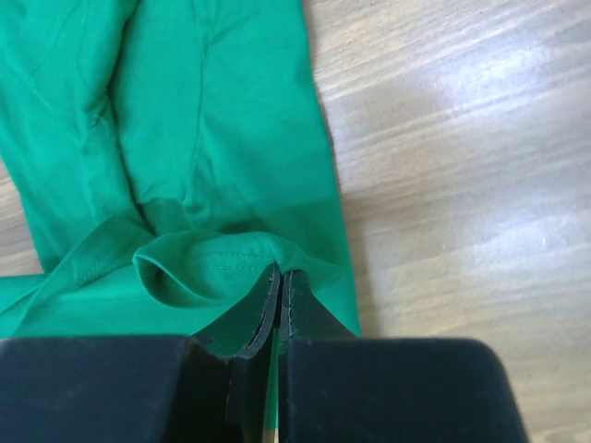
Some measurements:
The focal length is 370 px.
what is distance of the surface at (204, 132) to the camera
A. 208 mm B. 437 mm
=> A.
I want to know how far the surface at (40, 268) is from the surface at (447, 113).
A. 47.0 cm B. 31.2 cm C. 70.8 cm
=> B.
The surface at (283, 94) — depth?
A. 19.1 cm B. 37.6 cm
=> A.
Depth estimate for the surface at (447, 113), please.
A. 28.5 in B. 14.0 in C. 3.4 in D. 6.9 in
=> D.
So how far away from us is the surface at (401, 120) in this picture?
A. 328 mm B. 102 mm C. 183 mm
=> C.
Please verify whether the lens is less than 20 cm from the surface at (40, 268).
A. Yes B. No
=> B.
